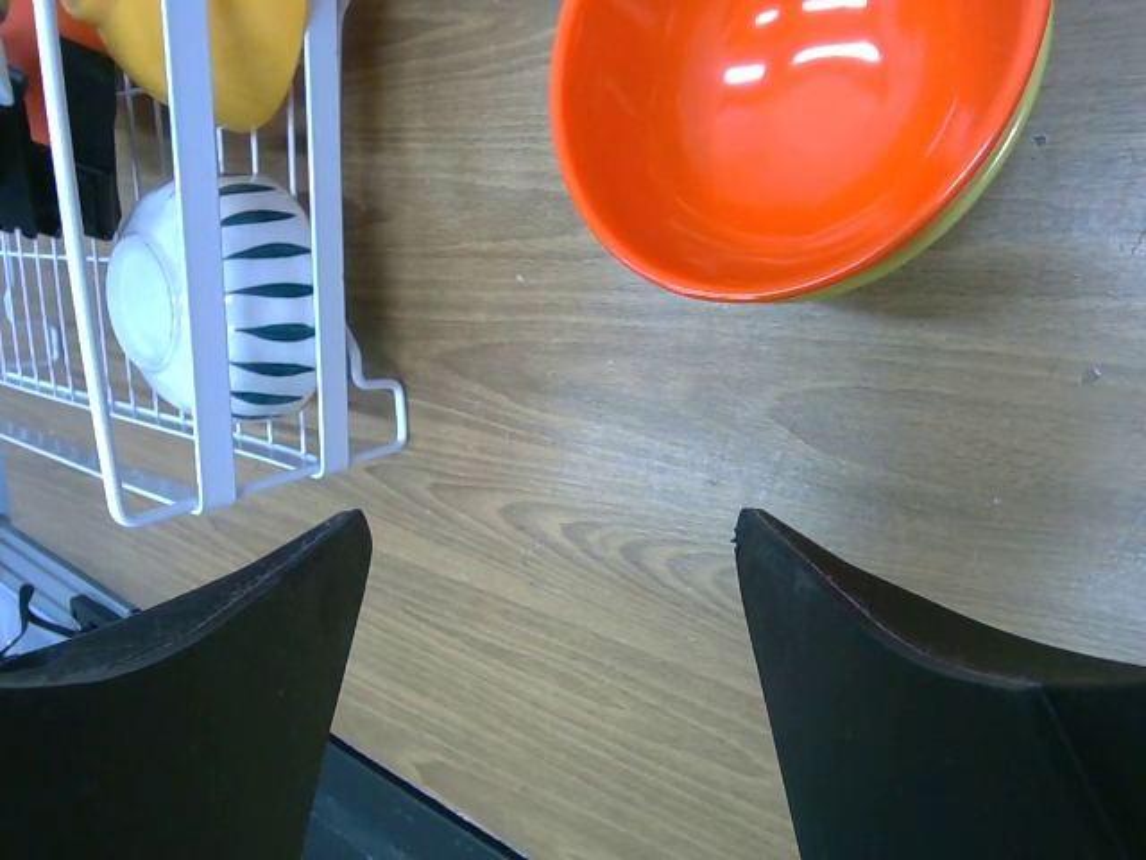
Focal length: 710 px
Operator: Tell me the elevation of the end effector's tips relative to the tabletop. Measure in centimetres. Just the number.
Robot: 12.7
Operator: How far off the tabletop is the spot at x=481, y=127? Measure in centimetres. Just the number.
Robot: 0.0
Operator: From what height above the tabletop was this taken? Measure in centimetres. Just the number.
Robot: 24.2
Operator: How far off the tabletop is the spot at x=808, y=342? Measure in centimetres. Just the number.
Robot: 0.0
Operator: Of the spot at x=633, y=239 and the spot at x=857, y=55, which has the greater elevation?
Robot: spot at x=633, y=239
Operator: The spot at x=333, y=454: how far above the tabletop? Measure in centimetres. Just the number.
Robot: 4.9
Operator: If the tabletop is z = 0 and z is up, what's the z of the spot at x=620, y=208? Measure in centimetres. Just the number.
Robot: 7.3
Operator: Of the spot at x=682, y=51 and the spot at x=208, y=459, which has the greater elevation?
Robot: spot at x=208, y=459
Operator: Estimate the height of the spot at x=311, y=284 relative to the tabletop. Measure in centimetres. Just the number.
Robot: 5.6
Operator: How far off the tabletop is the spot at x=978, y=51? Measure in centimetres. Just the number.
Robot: 6.1
